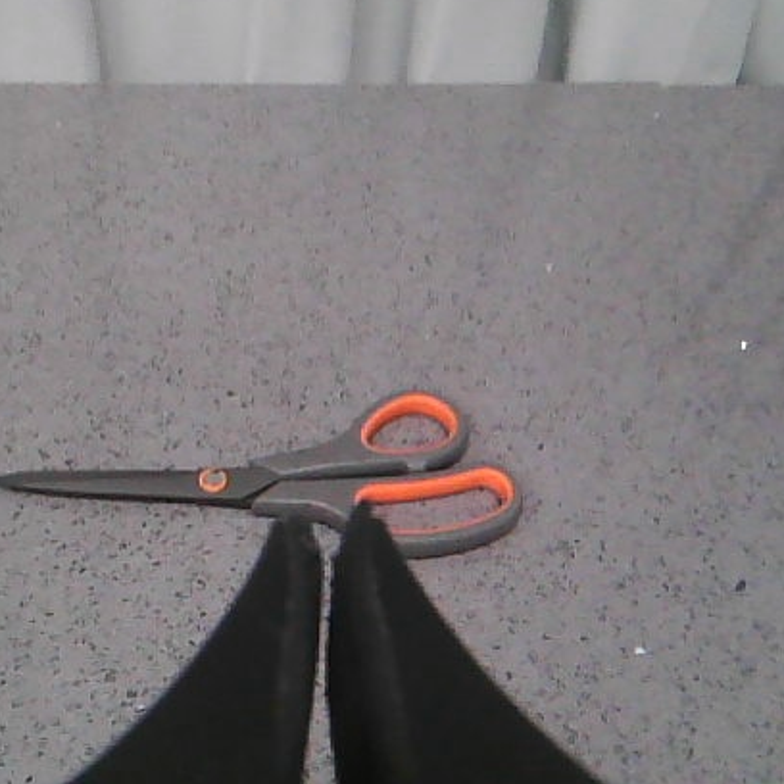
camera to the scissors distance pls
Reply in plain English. Roughly 36.6 centimetres.
